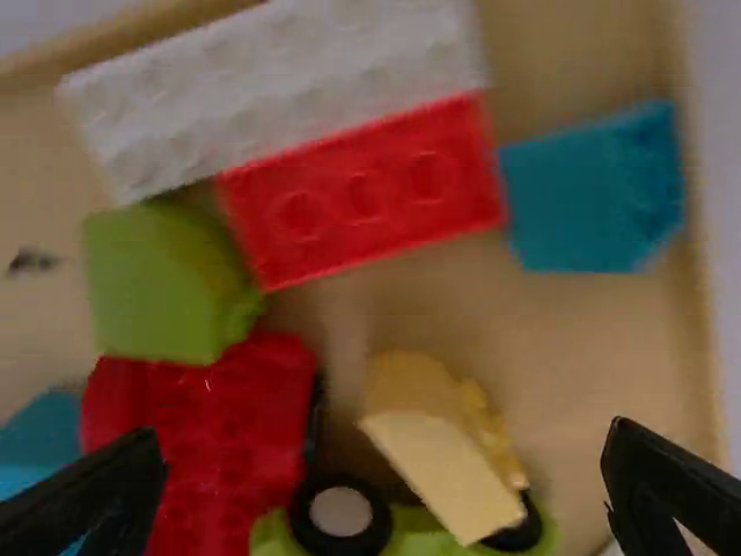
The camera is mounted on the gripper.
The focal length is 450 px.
| Cam view up-or-down from the tool axis for the green bin-like block near (174,294) | up |
| lateral move to align with the green bin-like block near (174,294) (cm; use signs: + is right) | -4.8 |
| fingertip-to-sloped yellow block near (431,423) lateral offset (cm; use signs: + is right) | +1.2 |
| the green bin-like block near (174,294) forward distance from tips along the gripper's axis (cm) | 2.2 |
| the sloped yellow block near (431,423) ahead of fingertips along the tool axis (cm) | 1.6 |
